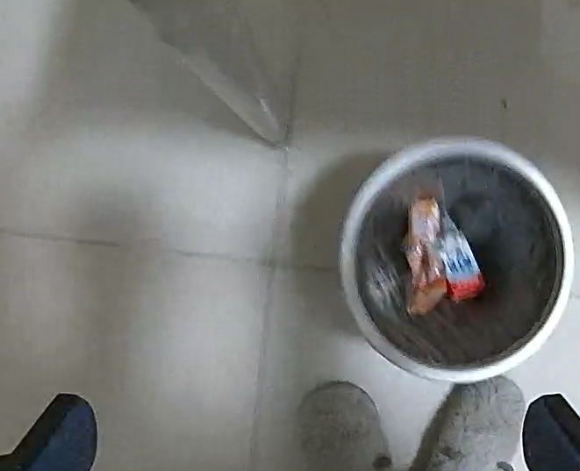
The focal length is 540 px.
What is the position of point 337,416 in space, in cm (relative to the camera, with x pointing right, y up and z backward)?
(6.9, -26.6, -76.9)

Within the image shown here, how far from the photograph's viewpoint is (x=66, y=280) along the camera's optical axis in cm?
87.4

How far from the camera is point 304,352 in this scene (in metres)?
0.826

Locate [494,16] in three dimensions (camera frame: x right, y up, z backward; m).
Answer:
(0.350, 0.381, -0.837)

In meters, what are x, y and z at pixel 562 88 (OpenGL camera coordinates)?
(0.459, 0.252, -0.812)

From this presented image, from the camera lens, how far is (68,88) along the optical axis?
2.993 feet

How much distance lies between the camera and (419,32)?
33.43 inches

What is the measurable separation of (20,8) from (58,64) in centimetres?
18.7

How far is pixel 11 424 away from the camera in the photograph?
2.835ft

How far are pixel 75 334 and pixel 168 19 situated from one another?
2.149 feet

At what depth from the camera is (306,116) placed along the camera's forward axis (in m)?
0.856

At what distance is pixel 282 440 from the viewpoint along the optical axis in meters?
0.819

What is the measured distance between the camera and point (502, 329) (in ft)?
1.880

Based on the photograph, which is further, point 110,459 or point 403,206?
point 110,459

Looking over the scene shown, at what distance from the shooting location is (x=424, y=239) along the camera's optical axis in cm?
66.9

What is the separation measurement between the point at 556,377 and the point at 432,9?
2.121 feet

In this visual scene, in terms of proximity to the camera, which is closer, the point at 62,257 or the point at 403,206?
the point at 403,206

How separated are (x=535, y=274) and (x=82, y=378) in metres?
0.721

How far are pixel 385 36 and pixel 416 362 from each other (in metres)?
0.556

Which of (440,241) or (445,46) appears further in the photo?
(445,46)

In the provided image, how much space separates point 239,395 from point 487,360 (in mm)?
435
